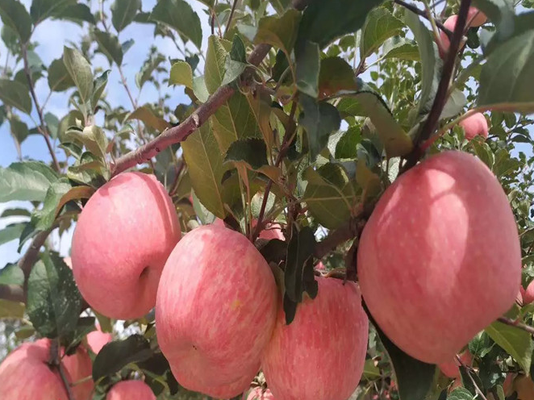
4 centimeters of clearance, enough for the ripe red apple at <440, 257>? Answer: no
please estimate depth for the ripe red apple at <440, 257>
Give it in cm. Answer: 29.6
